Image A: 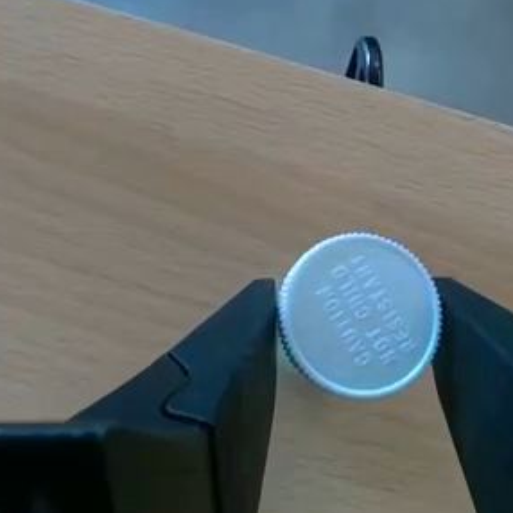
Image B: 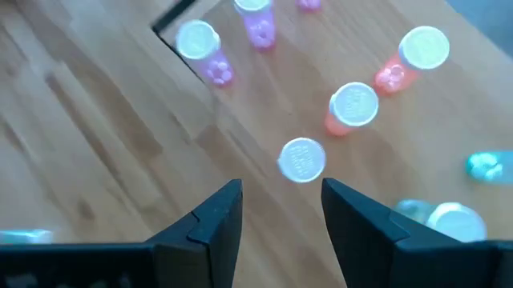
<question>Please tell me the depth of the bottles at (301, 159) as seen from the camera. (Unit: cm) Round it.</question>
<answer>The camera's distance to the bottles at (301, 159) comes out to 15 cm.</answer>
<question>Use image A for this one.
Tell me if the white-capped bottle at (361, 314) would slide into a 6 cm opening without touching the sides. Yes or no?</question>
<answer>Yes</answer>
